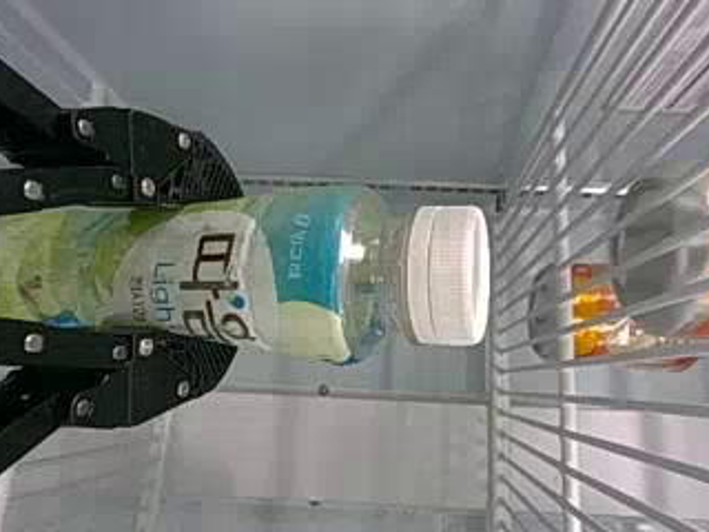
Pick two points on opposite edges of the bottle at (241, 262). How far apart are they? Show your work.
True span: about 4.4 cm
Opposite edges: (241, 198), (241, 344)
Span in pixels = 344 - 198 = 146 px
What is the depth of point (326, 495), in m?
0.397
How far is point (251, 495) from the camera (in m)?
0.398
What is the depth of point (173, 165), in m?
0.144
